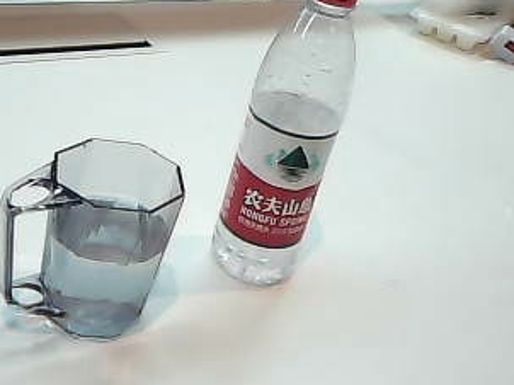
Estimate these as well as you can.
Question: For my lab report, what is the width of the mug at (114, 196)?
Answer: About 102 mm

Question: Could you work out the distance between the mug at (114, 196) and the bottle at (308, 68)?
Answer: About 148 mm

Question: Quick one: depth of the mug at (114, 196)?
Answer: About 483 mm

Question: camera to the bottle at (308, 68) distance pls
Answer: About 497 mm

